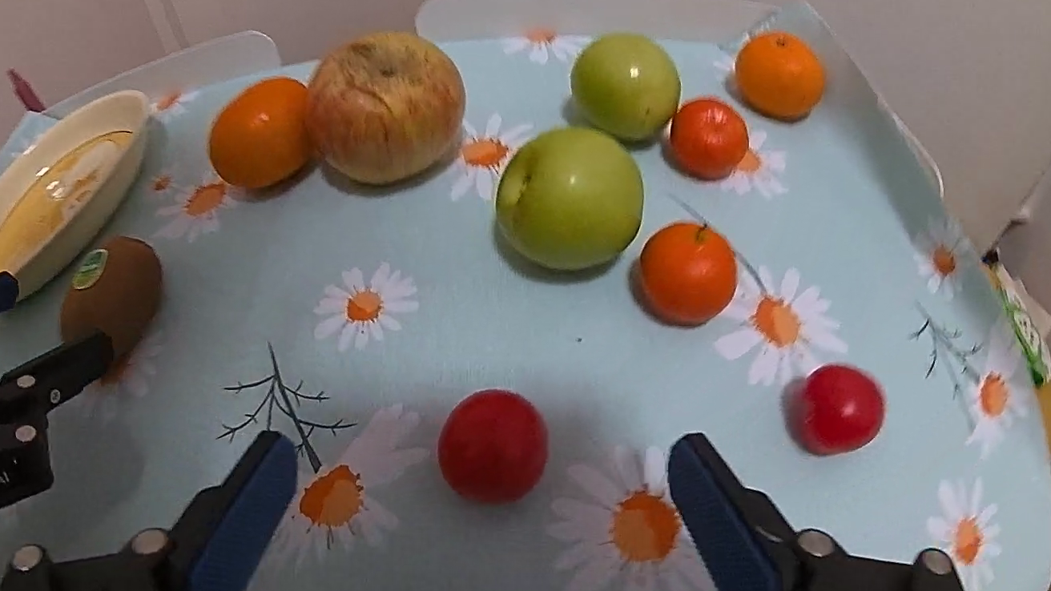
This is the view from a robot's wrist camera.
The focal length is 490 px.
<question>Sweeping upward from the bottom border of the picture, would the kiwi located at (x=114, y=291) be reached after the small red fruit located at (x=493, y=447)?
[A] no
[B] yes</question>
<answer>B</answer>
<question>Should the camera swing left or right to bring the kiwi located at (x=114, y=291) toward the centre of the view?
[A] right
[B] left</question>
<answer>B</answer>
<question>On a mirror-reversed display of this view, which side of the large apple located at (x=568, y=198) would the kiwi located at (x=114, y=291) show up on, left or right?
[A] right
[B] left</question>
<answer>A</answer>
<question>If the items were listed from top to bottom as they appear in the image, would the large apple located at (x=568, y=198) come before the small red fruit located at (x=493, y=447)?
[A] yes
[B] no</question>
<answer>A</answer>
